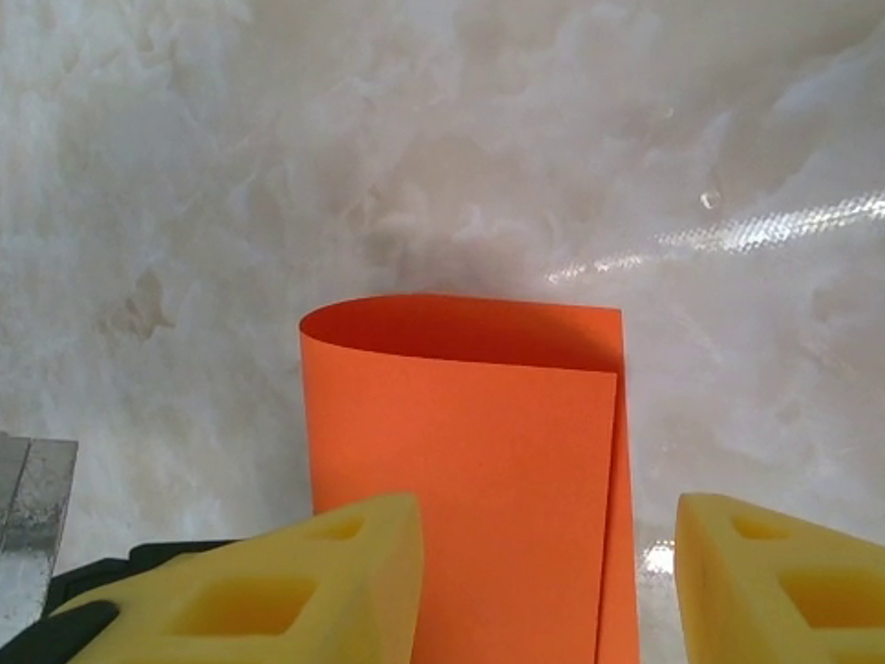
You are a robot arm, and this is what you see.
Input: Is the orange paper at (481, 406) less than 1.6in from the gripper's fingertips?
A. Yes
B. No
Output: B.
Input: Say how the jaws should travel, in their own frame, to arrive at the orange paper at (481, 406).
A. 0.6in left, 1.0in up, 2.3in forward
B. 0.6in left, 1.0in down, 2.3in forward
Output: B.
